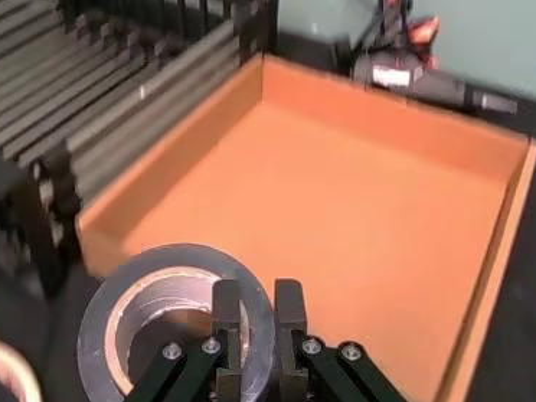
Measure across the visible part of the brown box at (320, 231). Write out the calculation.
Actual size ≈ 20.4 cm
Edges: (129, 170), (499, 289)
Size in the image = sqrt((499 - 129)^2 + (289 - 170)^2) = 389 px
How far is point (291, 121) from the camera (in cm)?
43.2
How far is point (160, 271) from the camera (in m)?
0.187
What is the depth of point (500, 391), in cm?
26.6
